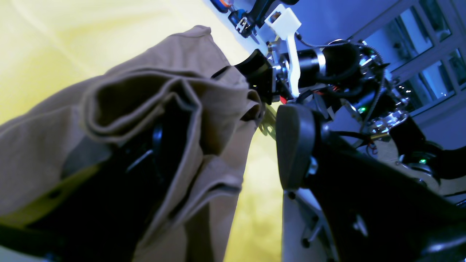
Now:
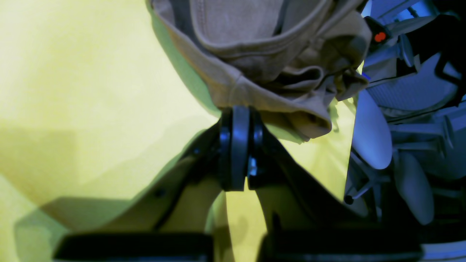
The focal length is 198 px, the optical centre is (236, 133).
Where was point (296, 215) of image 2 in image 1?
on the gripper
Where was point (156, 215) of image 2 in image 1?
on the gripper
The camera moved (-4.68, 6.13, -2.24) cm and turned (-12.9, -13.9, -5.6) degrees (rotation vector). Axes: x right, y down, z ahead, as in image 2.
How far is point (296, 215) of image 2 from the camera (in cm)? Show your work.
In image 1: it moves with the camera, so can't triangulate
Depth by eye ≈ 6.3 cm
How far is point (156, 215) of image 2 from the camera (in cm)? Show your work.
In image 1: it moves with the camera, so can't triangulate
Depth by eye ≈ 5.5 cm
